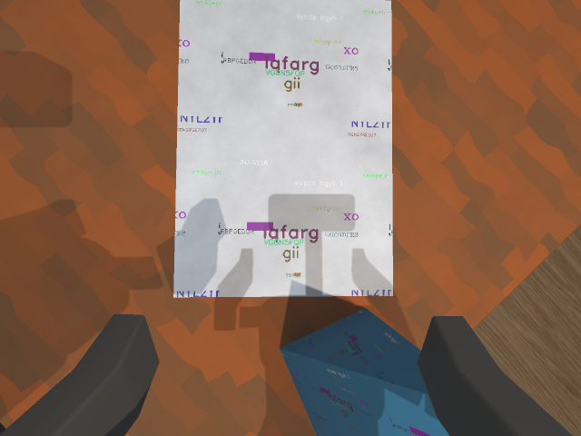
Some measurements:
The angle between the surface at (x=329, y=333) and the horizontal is 90°.
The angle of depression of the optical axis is 85°.
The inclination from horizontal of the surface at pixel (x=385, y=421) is 65°.
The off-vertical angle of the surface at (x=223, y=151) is 90°.
